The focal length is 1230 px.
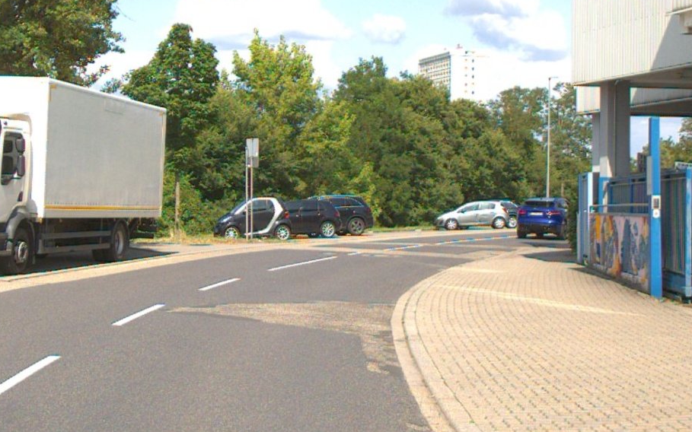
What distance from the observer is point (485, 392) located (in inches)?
415

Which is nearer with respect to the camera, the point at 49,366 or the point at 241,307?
the point at 49,366

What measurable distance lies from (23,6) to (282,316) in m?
16.7

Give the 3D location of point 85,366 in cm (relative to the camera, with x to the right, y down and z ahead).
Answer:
(-235, 130, 1098)

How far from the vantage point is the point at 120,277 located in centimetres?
2359

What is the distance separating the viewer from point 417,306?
19011 mm

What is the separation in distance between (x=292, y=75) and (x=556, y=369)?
56.0 metres

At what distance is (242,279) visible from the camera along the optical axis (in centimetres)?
2394

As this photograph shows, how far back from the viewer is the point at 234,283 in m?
22.8

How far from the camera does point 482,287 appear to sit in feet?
75.0

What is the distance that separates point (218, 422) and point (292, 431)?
52 centimetres

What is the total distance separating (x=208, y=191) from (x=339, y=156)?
28.0 feet

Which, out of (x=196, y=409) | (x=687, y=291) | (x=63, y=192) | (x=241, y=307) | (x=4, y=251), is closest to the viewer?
(x=196, y=409)

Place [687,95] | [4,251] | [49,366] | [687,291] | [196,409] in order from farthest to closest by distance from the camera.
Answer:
[687,95]
[4,251]
[687,291]
[49,366]
[196,409]

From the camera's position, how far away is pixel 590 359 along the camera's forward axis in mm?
12859

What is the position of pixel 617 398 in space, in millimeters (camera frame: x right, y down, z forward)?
(2188, 1411, 10284)

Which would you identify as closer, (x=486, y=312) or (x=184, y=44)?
(x=486, y=312)

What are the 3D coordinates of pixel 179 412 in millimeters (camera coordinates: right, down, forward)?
(-1193, 1345, 8758)

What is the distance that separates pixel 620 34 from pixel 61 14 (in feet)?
40.9

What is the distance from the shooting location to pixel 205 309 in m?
17.4

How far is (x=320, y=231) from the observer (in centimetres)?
4806

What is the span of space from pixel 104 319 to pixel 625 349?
6284 mm
